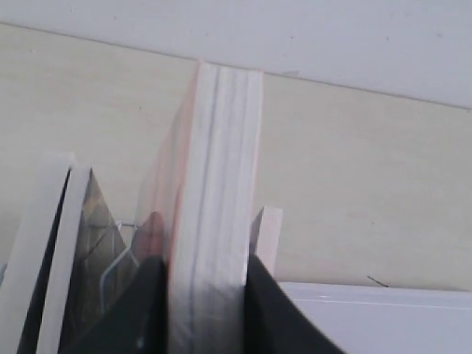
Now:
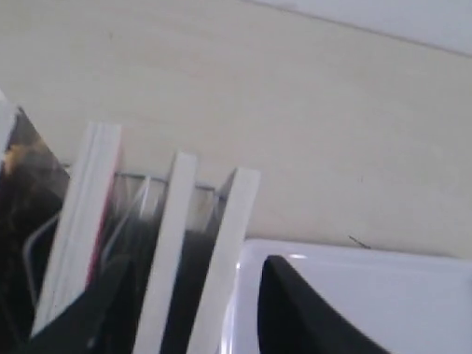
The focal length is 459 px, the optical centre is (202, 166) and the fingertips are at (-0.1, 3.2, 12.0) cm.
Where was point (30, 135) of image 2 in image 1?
[96, 191]
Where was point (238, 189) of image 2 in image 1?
[265, 224]
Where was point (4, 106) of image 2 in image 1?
[77, 168]
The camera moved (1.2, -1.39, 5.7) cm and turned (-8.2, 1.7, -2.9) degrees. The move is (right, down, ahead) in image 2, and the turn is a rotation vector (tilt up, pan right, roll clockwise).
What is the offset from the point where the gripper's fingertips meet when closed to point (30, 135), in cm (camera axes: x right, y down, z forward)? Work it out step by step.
Same point in image 1: (96, 191)
Lens distortion: small
Without the rotation = (96, 191) rotated by (8.2, -1.7, 2.9) degrees = (82, 119)
Parallax in x = 82 - 30 = 52 px
Pixels from centre = 82 - 202 = -120 px
Depth = (focal length * move right - pixels from centre * move ahead) / parallax = (459 * 1.2 - (-120) * 5.7) / 52 = (550.8 - (-684)) / 52 = 1234.8 / 52 = 23.7 cm
Right of the camera = (x - centre x) * depth / focal length = (30 - 202) * 23.7 / 459 = -8.9 cm
Down from the camera = (y - centre y) * depth / focal length = (135 - 166) * 23.7 / 459 = -1.6 cm
Offset = (right, down, depth) - fingertips = (-8.9, -1.6, 23.7) - (-0.1, 3.2, 12.0) = (-8.8, -4.8, 11.7) cm
Is that point where the fingertips would close? no
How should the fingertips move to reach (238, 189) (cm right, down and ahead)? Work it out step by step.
Same point in image 1: (265, 224)
Lens distortion: small
Without the rotation = (265, 224) rotated by (8.2, -1.7, 2.9) degrees = (249, 161)
Parallax in y = 161 - 189 = -28 px
Pixels from centre = 161 - 166 = -5 px
Depth = (focal length * move down - pixels from centre * move ahead) / parallax = (459 * (-1.39) - (-5) * 5.7) / (-28) = (-638.01 - (-28.5)) / (-28) = -609.51 / (-28) = 21.8 cm
Right of the camera = (x - centre x) * depth / focal length = (238 - 202) * 21.8 / 459 = 1.7 cm
Down from the camera = (y - centre y) * depth / focal length = (189 - 166) * 21.8 / 459 = 1.1 cm
Offset = (right, down, depth) - fingertips = (1.7, 1.1, 21.8) - (-0.1, 3.2, 12.0) = (1.8, -2.1, 9.8) cm
Is that point where the fingertips would close? no
